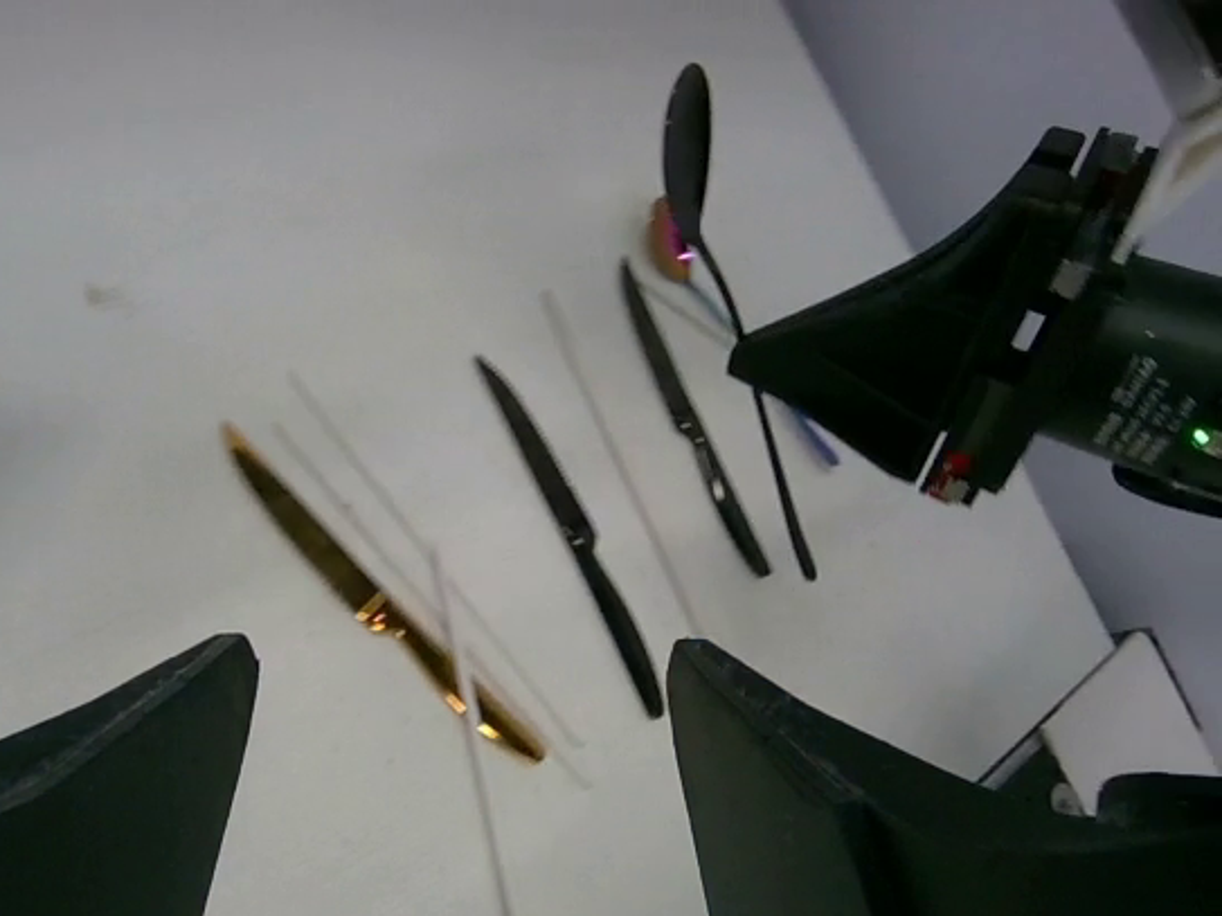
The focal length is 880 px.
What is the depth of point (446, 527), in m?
0.44
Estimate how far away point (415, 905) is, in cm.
38.2
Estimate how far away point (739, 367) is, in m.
0.31
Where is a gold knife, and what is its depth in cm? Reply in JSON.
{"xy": [374, 608], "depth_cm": 41.0}
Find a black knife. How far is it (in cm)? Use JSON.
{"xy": [574, 523], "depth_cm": 47.3}
